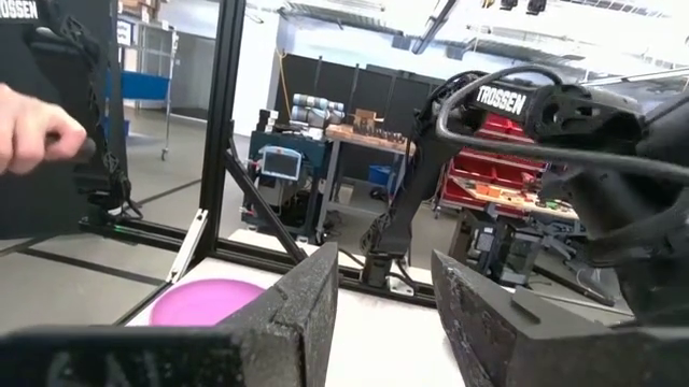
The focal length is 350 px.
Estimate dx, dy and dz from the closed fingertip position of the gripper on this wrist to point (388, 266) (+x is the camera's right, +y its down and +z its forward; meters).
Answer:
(0.074, 0.124, 0.598)

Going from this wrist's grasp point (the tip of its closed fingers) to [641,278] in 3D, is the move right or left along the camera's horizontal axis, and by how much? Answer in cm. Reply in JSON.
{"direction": "right", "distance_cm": 18.3}

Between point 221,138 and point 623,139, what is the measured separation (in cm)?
59.6

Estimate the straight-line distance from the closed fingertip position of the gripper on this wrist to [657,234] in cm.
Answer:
22.1

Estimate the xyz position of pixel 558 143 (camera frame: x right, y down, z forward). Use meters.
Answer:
(0.181, -0.045, 0.296)

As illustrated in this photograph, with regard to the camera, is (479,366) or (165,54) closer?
(479,366)

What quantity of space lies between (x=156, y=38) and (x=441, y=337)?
4666 millimetres

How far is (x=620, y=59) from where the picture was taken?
433.4cm

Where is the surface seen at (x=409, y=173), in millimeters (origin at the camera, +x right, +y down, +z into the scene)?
(107, -37, 588)

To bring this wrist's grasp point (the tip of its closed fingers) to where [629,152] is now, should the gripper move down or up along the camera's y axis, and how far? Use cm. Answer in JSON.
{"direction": "up", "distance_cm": 5.0}

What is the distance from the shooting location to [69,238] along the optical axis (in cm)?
222.0

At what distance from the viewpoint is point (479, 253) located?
2835 mm

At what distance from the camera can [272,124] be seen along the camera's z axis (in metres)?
2.801

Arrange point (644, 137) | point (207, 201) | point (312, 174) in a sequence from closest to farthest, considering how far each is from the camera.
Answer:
1. point (644, 137)
2. point (207, 201)
3. point (312, 174)

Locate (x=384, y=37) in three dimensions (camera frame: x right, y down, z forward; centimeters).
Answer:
(50.1, -206.9, 452.5)

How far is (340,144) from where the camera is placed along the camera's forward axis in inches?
108.45

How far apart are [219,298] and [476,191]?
2781 mm

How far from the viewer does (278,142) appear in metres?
2.713

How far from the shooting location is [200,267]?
2.219 ft

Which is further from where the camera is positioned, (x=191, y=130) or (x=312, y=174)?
(x=191, y=130)

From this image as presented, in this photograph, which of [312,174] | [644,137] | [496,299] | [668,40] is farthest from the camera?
[668,40]

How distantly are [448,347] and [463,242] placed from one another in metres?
2.503

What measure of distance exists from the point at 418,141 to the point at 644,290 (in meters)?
0.366

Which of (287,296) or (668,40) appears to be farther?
(668,40)

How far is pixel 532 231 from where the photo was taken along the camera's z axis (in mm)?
2838

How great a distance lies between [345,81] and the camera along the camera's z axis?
3984mm

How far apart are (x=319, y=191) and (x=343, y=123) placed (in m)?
0.875
